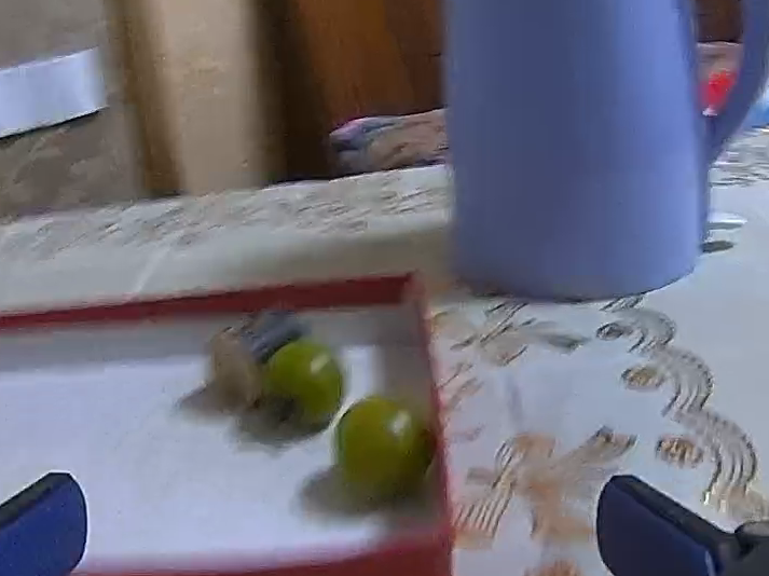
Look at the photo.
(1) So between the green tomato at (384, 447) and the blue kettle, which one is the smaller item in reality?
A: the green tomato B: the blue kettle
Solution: A
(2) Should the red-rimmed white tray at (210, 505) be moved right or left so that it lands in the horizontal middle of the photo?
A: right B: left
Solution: A
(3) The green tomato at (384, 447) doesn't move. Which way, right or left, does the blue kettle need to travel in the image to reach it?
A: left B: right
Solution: A
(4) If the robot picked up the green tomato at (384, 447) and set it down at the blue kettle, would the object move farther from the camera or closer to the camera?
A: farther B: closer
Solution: A
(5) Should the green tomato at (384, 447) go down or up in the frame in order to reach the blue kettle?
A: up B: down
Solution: A
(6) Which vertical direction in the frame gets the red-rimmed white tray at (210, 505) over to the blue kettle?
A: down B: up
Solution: B
